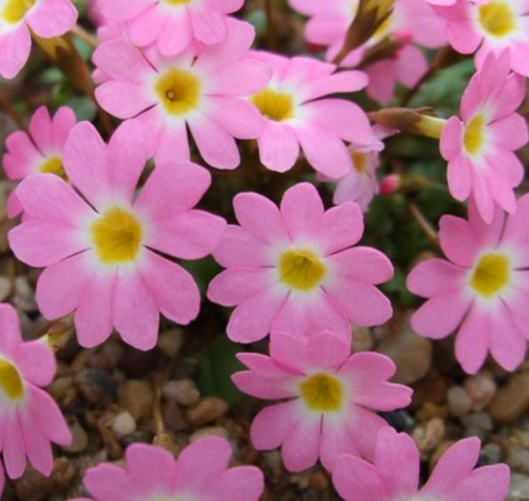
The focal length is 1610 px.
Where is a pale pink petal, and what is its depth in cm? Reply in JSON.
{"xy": [87, 162], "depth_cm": 12.5}
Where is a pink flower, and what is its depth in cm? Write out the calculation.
Location: (116, 237)
Edge pixels: (92, 126), (135, 347)
Size in the image = √((135 − 92)² + (347 − 126)²) = 225 px
True size ≈ 1.7 cm
Distance from the camera = focal length × true size ÷ size in the image = 1610 × 1.7 ÷ 225 = 12.2 cm
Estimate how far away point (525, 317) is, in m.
0.136
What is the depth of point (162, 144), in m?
0.129
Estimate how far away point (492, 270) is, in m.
0.137
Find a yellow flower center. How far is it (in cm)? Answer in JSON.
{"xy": [117, 236], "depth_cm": 12.9}
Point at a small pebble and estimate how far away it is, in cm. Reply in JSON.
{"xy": [206, 411], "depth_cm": 14.1}
